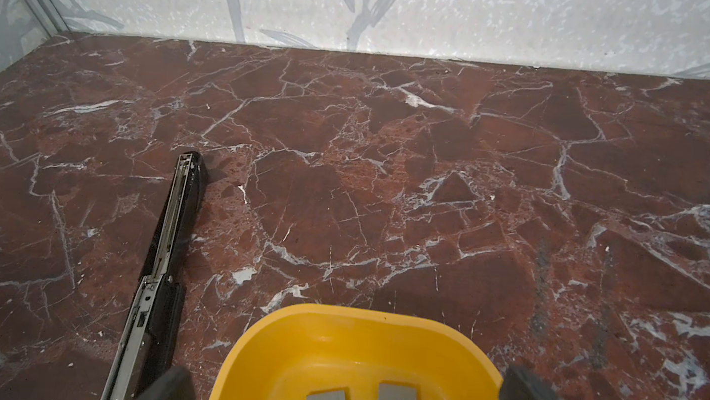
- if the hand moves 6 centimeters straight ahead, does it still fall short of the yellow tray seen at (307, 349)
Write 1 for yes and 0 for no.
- 1
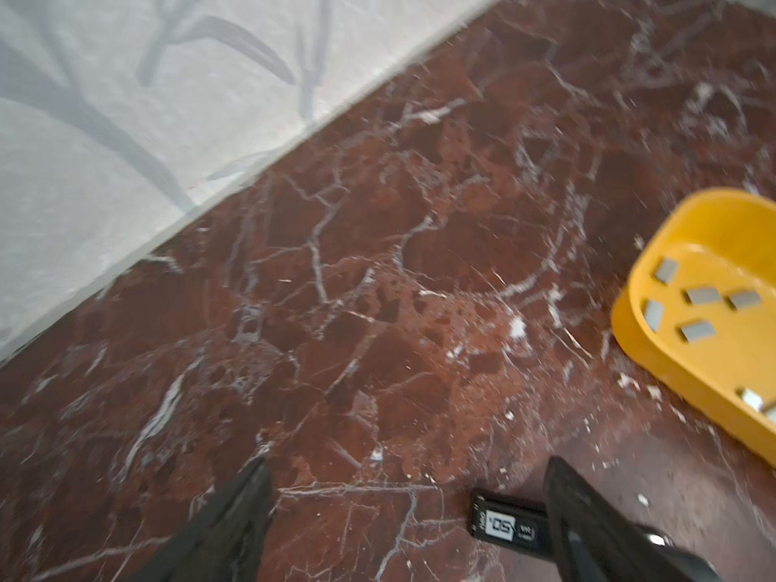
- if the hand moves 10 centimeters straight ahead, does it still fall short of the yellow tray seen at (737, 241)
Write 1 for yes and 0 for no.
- 1
